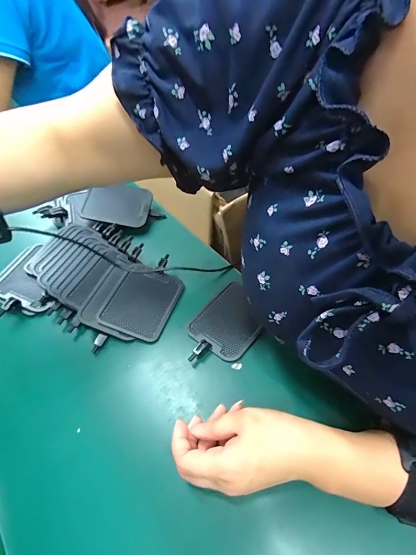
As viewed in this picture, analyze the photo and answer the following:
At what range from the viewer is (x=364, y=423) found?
24.8 cm

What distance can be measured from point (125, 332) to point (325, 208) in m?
0.272

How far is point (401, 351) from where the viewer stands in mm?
174

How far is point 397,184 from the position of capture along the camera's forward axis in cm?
16.4

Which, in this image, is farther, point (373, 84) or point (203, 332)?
point (203, 332)

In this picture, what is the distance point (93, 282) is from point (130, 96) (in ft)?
0.776

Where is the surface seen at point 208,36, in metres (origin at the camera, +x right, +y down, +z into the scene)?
(0.001, -0.141, 0.201)

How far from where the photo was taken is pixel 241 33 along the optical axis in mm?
188

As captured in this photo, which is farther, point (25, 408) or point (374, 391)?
point (25, 408)

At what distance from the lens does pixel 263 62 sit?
19.1 cm

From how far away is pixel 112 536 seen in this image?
0.324 m

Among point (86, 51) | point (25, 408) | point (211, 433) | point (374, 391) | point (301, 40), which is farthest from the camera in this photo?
point (86, 51)

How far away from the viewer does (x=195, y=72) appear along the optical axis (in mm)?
216

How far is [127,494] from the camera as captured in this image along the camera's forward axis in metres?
0.363

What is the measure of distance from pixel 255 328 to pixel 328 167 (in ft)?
0.704

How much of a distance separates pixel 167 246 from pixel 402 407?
0.378 metres

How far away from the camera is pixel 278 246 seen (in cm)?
21.5

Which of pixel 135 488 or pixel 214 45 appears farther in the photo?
pixel 135 488

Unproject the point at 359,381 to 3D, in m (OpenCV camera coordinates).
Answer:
(0.106, 0.073, 0.202)

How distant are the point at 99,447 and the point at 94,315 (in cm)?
18.3

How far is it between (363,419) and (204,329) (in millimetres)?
191

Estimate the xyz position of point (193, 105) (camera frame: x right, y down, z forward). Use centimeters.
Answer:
(-0.9, -11.8, 23.2)

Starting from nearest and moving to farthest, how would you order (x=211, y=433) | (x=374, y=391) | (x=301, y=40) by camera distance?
(x=301, y=40) → (x=374, y=391) → (x=211, y=433)
